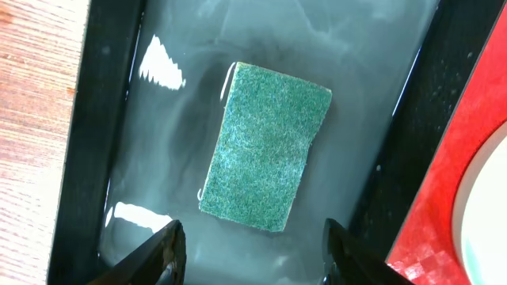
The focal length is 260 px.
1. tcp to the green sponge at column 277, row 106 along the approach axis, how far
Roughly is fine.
approx. 6 cm
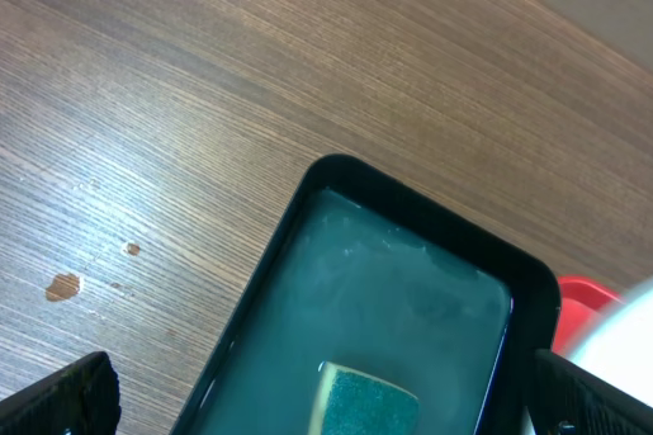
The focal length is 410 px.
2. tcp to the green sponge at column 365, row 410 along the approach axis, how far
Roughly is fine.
approx. 9 cm
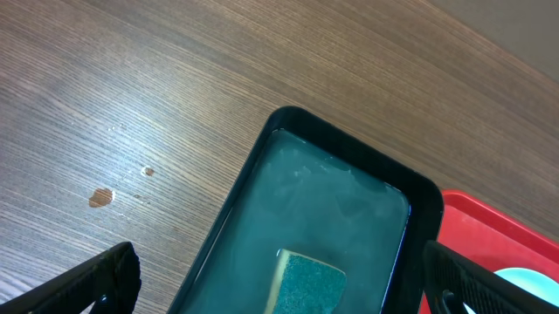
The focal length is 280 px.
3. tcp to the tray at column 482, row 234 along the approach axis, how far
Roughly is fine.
approx. 17 cm
